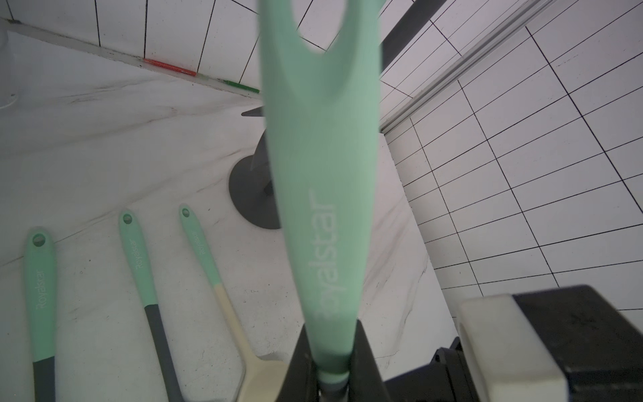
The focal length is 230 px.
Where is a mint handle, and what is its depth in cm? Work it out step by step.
Position in the image: (135, 249)
Endpoints: (124, 210), (149, 304)
Apparent size = sqrt((149 - 124)**2 + (304 - 210)**2) = 97 px
Real size ~ 11.0 cm
Depth = focal length * real size / apparent size = 230 * 11.0 / 97 = 26.1 cm
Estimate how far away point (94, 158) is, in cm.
27.5
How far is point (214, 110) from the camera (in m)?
0.403
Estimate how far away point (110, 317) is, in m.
0.238
